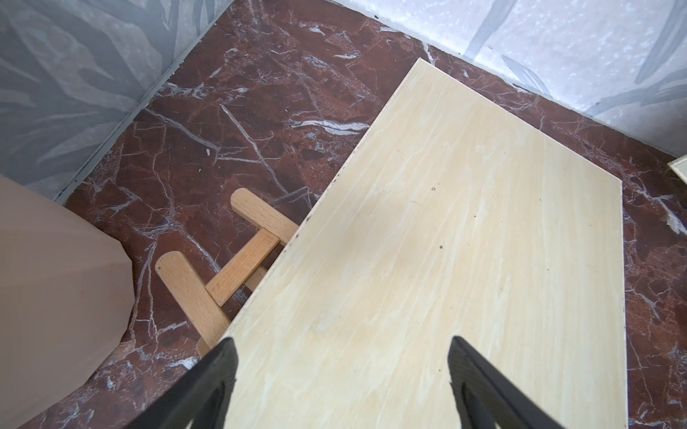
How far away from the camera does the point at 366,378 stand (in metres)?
0.166

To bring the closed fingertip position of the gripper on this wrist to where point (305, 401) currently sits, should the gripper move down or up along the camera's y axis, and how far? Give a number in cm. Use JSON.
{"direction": "down", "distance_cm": 6.2}

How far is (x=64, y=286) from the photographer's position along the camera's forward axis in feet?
0.580

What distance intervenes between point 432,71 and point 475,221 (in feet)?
0.649

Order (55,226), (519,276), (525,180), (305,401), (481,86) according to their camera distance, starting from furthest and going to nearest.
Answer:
(481,86) → (525,180) → (519,276) → (55,226) → (305,401)

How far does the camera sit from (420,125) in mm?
272

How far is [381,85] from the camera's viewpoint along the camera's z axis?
0.332 m

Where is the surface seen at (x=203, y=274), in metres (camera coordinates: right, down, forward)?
(-0.143, 0.059, 0.248)

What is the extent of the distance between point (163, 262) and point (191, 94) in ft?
0.734

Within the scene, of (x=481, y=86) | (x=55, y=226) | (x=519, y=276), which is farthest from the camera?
(x=481, y=86)

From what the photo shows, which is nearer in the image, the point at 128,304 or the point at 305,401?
the point at 305,401

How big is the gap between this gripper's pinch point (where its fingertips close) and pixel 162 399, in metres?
0.057

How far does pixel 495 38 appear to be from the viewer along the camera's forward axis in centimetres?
35.0

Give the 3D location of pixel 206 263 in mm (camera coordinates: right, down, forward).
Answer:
(-141, 49, 251)

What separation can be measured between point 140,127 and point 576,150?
0.565 metres

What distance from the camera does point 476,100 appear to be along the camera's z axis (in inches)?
12.10

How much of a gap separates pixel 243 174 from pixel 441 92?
0.259m

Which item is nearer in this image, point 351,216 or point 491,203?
point 351,216

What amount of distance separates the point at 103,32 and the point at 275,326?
374mm

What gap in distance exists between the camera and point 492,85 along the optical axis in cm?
35.0

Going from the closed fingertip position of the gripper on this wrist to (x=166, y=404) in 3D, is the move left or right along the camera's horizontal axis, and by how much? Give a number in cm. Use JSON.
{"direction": "left", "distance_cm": 4.6}

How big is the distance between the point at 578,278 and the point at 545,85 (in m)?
0.289

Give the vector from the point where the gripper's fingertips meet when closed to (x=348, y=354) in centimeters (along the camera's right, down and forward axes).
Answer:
(0.5, 4.3, 7.5)

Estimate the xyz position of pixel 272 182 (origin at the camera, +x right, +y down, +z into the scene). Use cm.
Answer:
(-8.1, -3.4, 28.1)

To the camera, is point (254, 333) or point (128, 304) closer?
point (254, 333)

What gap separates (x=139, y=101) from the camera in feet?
1.135

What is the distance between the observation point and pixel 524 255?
0.768ft
